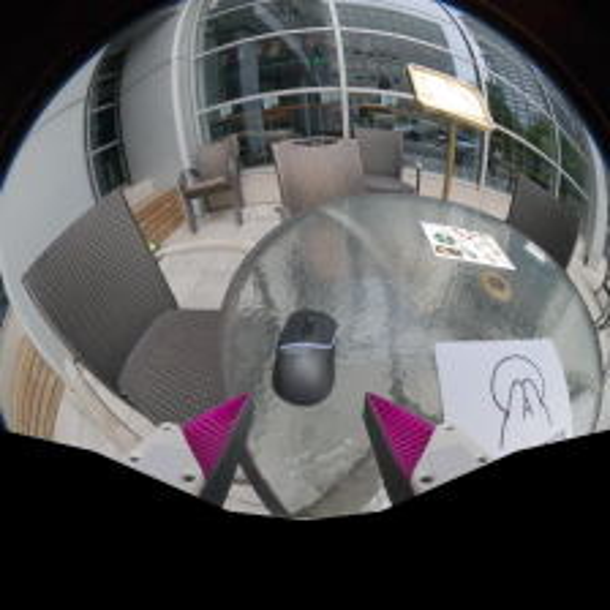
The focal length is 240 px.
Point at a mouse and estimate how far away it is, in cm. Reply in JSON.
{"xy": [306, 358], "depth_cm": 22.6}
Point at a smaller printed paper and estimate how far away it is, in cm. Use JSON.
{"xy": [469, 246], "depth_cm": 42.0}
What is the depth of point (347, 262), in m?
0.392
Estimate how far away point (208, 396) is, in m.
0.588
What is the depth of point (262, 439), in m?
0.199
